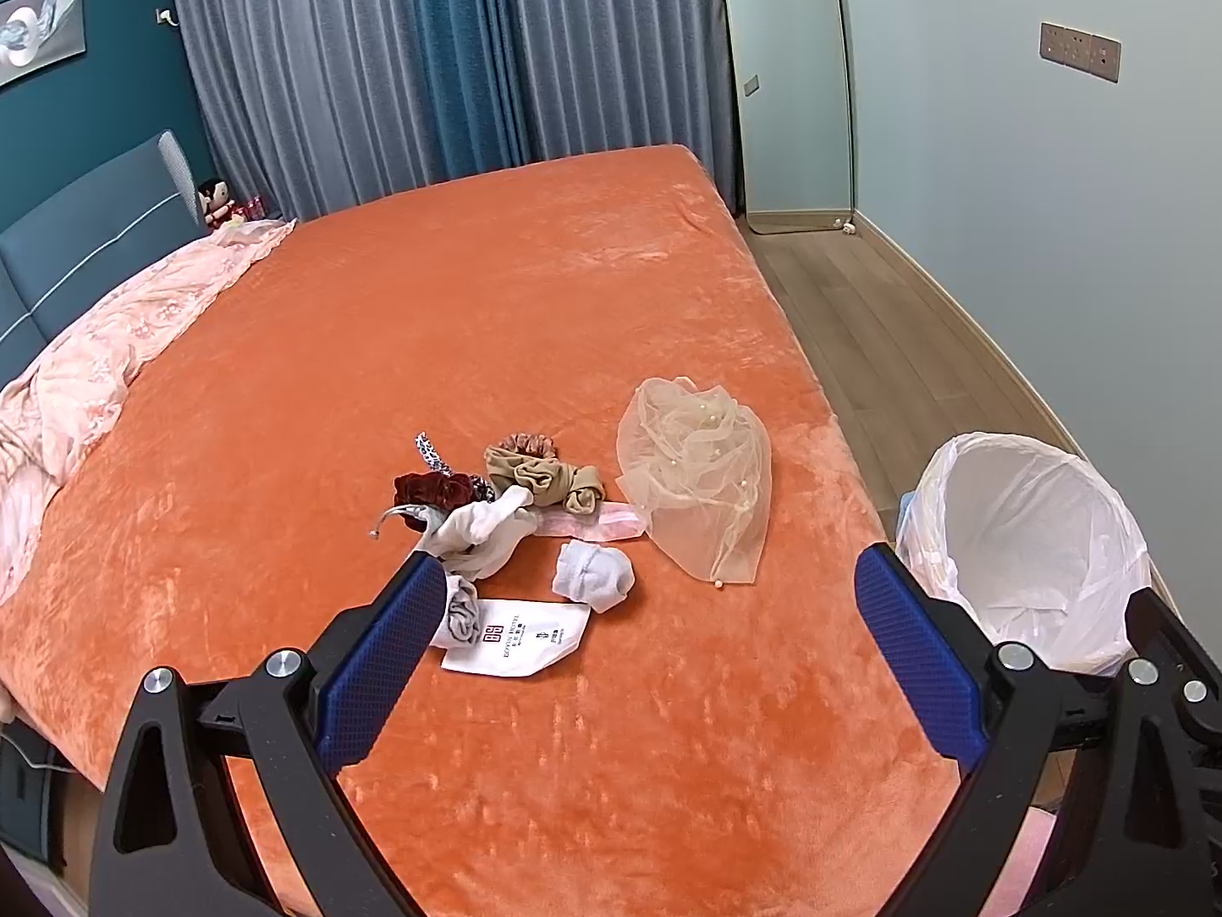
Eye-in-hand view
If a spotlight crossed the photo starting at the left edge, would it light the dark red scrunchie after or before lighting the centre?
before
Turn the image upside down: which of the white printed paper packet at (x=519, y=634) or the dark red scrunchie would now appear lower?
the dark red scrunchie
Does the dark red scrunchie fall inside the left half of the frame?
yes
